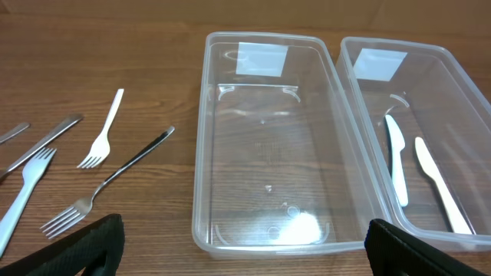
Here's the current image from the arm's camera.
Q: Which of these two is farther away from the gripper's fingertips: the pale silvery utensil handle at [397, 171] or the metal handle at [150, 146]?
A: pale silvery utensil handle
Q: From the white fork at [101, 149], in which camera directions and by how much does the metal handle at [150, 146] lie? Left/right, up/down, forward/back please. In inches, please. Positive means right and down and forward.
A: 2.6, -0.1, 0.4
